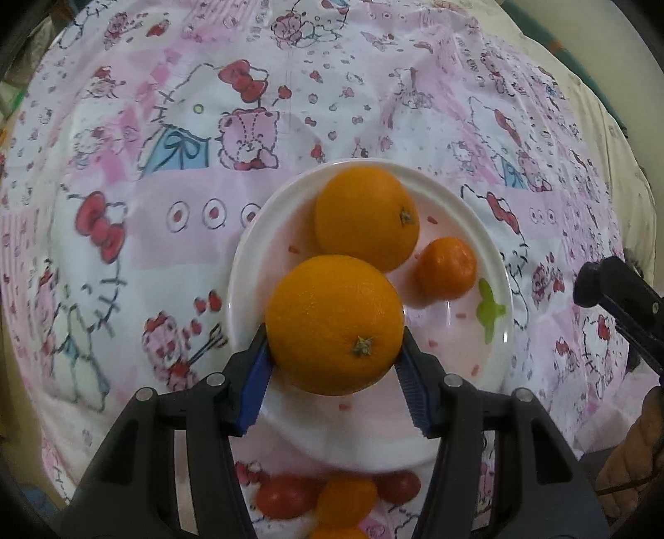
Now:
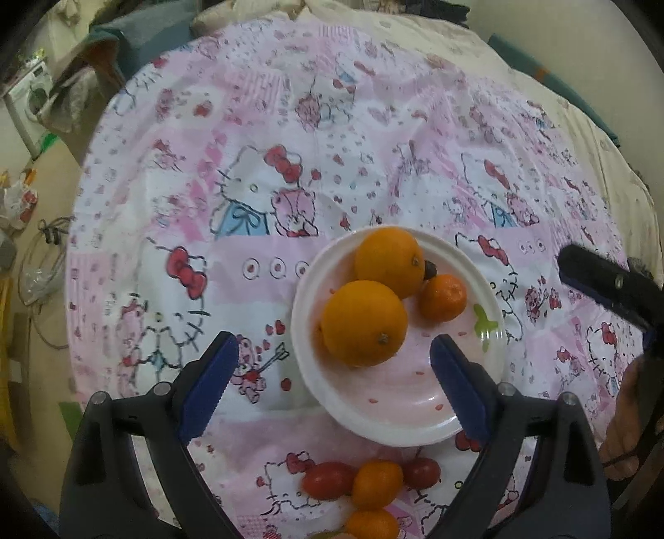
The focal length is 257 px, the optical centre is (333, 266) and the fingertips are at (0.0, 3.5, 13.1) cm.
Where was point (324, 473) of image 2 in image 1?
[280, 491]
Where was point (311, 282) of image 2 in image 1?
[261, 235]
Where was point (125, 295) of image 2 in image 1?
[42, 262]
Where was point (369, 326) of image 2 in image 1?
[340, 324]
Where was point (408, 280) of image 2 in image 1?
[398, 243]
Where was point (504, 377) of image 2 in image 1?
[504, 373]
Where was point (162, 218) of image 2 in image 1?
[81, 157]
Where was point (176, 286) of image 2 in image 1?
[88, 246]
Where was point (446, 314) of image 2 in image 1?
[452, 290]
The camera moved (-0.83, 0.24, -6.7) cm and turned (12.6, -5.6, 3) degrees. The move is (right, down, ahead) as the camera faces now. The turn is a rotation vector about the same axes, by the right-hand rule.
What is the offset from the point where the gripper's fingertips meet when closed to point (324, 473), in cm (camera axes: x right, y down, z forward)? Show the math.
Match in image 1: (280, 491)
Lens distortion: too large to triangulate
Depth ≈ 14.0 cm
Right of the camera ≈ -0.6 cm
Down from the camera ≈ 15.0 cm
Offset = (right, down, depth) - fingertips = (-0.6, 15.0, 14.0) - (0.0, 3.5, 13.1) = (-0.6, 11.5, 0.9) cm
Between the fingers? no
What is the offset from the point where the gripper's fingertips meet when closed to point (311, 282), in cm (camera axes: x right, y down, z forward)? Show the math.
Match in image 1: (261, 235)
Lens distortion: too large to triangulate
Depth ≈ 20.3 cm
Right of the camera = (x - centre x) × depth / focal length = (311 - 333) × 20.3 / 257 = -1.7 cm
Down from the camera = (y - centre y) × depth / focal length = (282 - 266) × 20.3 / 257 = 1.3 cm
Offset = (right, down, depth) - fingertips = (-1.7, 1.3, 20.3) - (0.0, 3.5, 13.1) = (-1.7, -2.2, 7.2) cm
Between the fingers? no
